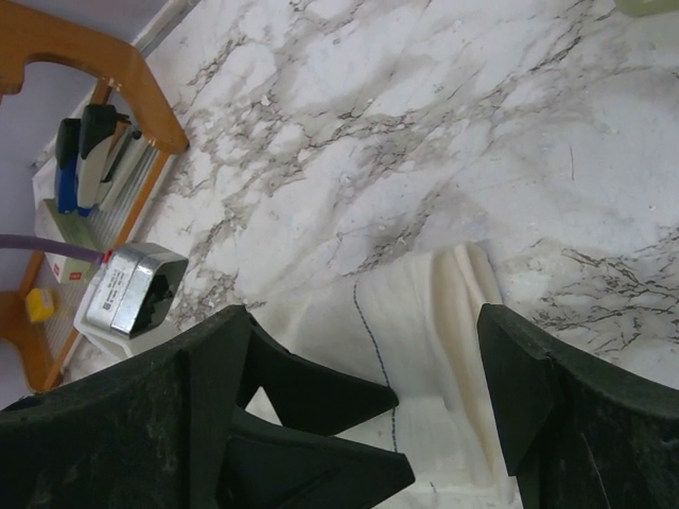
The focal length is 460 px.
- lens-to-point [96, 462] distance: 73 millimeters.
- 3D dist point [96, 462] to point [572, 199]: 246 millimeters.
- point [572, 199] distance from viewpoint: 243 millimeters.
